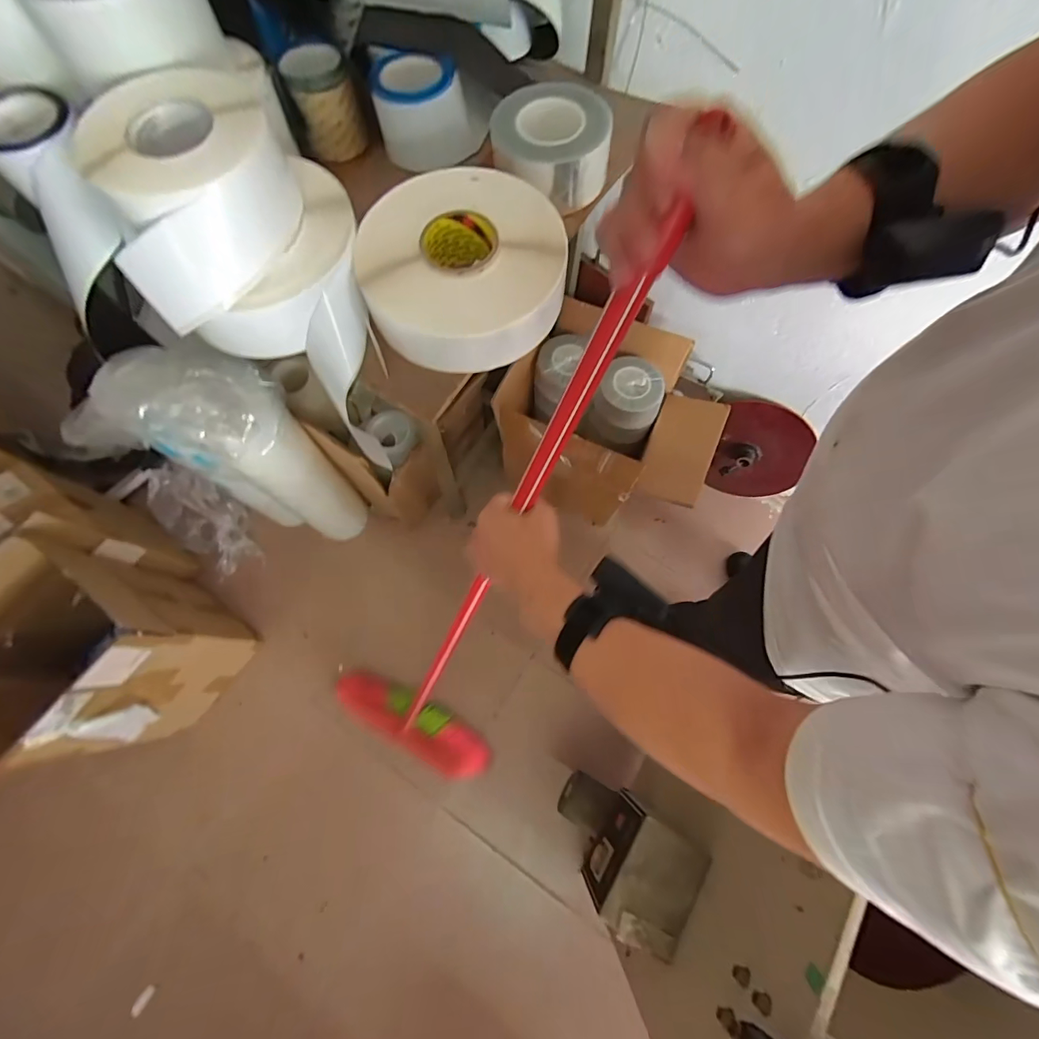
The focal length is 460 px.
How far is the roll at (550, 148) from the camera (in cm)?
57.4
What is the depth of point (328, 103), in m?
0.569
